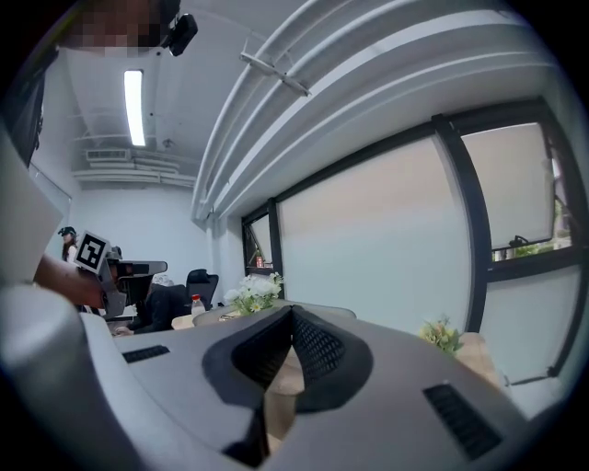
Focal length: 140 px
white flowers pixel: x=253, y=289
camera range to pixel x=365, y=308: 86.8 cm
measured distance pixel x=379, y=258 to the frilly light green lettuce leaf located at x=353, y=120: not in the image
pixel x=232, y=225 observed depth: 207.4 cm
